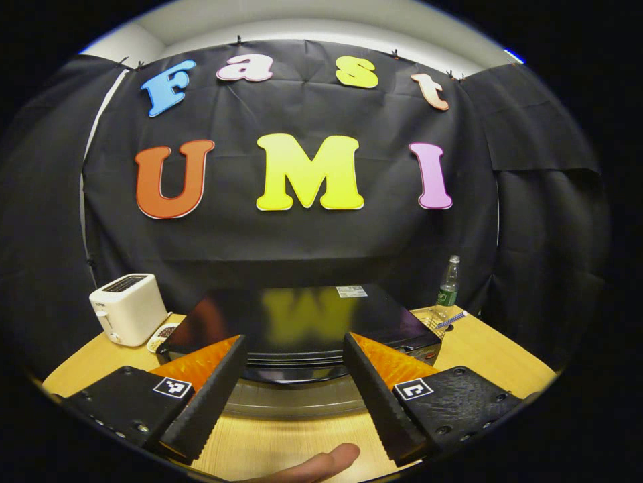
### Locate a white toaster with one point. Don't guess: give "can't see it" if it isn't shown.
(128, 308)

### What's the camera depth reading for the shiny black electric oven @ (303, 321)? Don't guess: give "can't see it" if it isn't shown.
23.7 centimeters

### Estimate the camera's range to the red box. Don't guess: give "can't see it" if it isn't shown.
can't see it

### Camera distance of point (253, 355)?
16.6 centimeters

